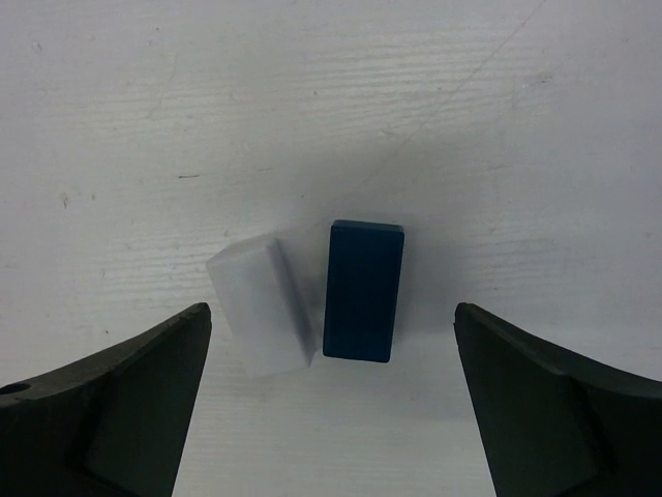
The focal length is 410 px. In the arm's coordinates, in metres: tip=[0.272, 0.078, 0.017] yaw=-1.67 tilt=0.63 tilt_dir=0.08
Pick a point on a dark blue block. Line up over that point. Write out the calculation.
Dark blue block: pixel (366, 249)
Where the gripper would land: (341, 287)
Gap right in the image ≈ 0.010 m
Gap up in the image ≈ 0.017 m
Image right, in the arm's axes = (cos(yaw), sin(yaw)) = (cos(-1.67), sin(-1.67)) = (-0.099, -0.995)
Image up, in the arm's axes = (-sin(yaw), cos(yaw)) = (0.995, -0.099)
Move = gap right × image right + gap up × image up = 0.010 × (-0.099, -0.995) + 0.017 × (0.995, -0.099) = (0.016, -0.012) m
Goal = tip + move = (0.272, 0.078) + (0.016, -0.012) = (0.288, 0.066) m
Distance to move = √(0.016² + (-0.012)²) = 0.02000 m
Lined up to begin with (within 0.02 m)? 0.02000 ≥ 0.02, so no
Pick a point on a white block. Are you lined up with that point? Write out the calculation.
White block: pixel (267, 320)
Where the gripper would land: (341, 287)
Gap right in the image ≈ -0.032 m
Gap up in the image ≈ -0.015 m
Image right, in the arm's axes = (cos(yaw), sin(yaw)) = (cos(-1.67), sin(-1.67)) = (-0.099, -0.995)
Image up, in the arm's axes = (-sin(yaw), cos(yaw)) = (0.995, -0.099)
Move = gap right × image right + gap up × image up = -0.032 × (-0.099, -0.995) + (-0.015) × (0.995, -0.099) = (-0.012, 0.033) m
Goal = tip + move = (0.272, 0.078) + (-0.012, 0.033) = (0.260, 0.111) m
Distance to move = √((-0.012)² + 0.033²) = 0.035 m
Lined up (within 0.02 m)? 0.035 ≥ 0.02, so no
